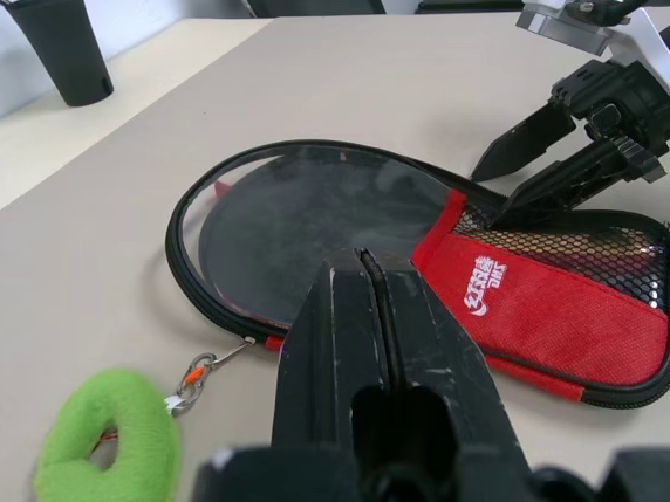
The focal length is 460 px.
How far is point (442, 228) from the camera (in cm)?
28.1
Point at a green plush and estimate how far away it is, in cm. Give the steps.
Location: (117, 398)
Edge pixels: (49, 436), (177, 436)
Size in the image = 177 - 49 = 128 px
Real size ≈ 5.6 cm
Depth = focal length × real size / size in the image = 460 × 5.6 / 128 = 20.1 cm
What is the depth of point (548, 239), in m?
0.26
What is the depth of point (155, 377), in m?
0.24
